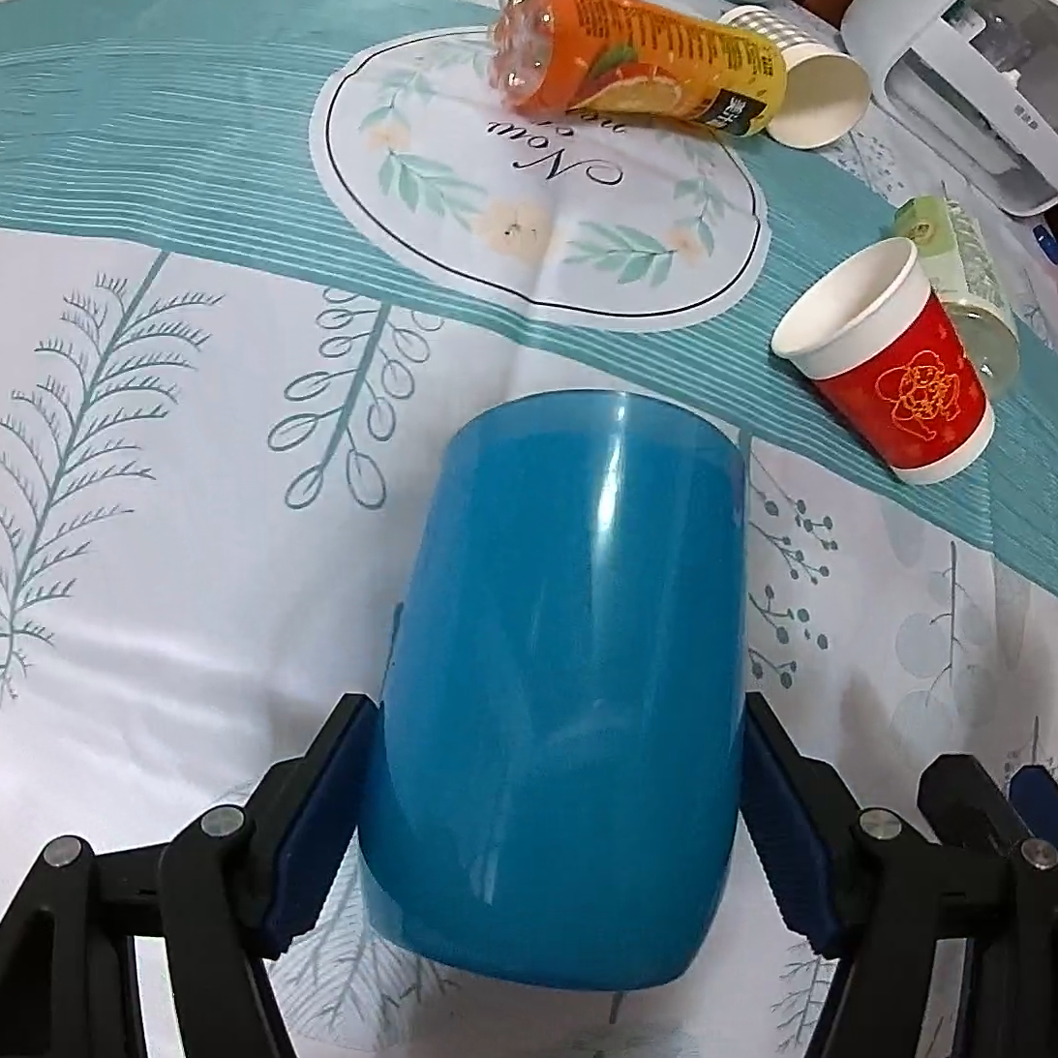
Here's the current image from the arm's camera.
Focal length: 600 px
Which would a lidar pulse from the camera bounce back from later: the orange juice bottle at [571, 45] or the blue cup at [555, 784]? The orange juice bottle.
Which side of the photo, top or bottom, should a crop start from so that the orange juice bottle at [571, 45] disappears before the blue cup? Top.
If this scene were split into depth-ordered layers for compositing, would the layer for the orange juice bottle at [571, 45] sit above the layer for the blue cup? No.
